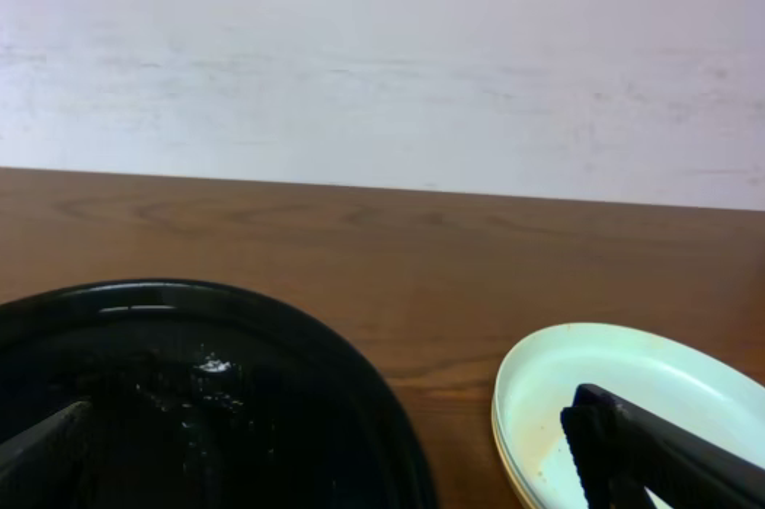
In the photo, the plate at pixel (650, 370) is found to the right of the gripper.
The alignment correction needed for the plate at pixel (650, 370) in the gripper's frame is 22.4 centimeters to the right and 13.0 centimeters down.
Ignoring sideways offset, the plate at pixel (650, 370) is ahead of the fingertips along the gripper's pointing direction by 19.0 centimeters.
